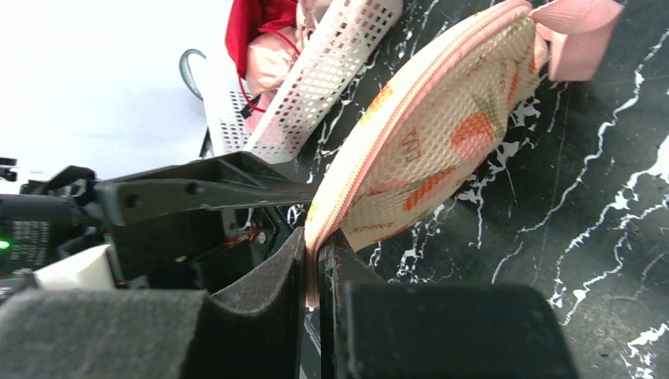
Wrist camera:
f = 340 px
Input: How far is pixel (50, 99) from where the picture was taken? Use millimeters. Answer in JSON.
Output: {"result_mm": 640}
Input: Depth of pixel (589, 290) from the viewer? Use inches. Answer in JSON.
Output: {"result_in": 9.3}
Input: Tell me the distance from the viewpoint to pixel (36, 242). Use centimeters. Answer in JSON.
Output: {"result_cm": 21.1}
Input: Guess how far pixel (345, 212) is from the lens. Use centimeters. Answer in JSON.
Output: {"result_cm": 12.3}
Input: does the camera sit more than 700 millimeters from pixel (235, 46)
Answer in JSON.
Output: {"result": false}
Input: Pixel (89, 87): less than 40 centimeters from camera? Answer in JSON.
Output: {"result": false}
